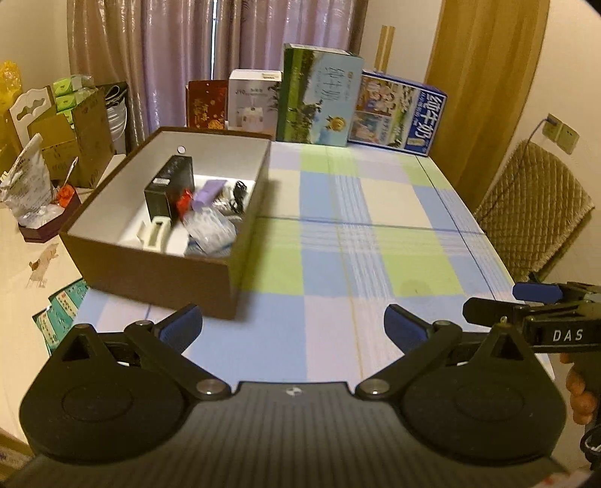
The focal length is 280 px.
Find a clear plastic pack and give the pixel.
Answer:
(212, 231)

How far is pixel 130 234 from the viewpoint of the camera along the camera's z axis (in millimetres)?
437

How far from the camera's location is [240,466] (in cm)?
3.6

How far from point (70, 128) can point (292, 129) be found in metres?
0.907

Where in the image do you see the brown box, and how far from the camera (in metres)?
(157, 270), 0.289 metres

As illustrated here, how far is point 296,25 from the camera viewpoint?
1.178 metres

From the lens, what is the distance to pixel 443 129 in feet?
2.763

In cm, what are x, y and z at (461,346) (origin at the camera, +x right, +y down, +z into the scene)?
(5.5, 3.6, 7.5)

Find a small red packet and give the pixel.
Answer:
(184,202)

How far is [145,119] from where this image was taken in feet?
4.796

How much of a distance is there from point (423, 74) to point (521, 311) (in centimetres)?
89.1

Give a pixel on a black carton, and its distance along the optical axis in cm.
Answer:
(169, 185), 42.3 cm

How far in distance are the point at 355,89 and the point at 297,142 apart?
0.222 m

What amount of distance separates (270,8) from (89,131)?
1.105 metres

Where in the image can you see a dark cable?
(238,193)

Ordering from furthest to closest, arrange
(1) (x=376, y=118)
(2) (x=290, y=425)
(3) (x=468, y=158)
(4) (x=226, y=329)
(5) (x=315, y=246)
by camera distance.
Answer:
(3) (x=468, y=158)
(1) (x=376, y=118)
(5) (x=315, y=246)
(4) (x=226, y=329)
(2) (x=290, y=425)

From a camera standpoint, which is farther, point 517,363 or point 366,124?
point 366,124

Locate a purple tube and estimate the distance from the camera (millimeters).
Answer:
(209, 189), 490 millimeters

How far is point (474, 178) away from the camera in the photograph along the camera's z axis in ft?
3.282

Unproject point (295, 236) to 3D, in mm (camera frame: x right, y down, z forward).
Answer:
(4, -2, 491)

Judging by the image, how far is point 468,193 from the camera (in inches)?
41.52

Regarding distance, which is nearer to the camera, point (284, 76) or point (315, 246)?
point (315, 246)

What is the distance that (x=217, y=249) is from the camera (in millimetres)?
408
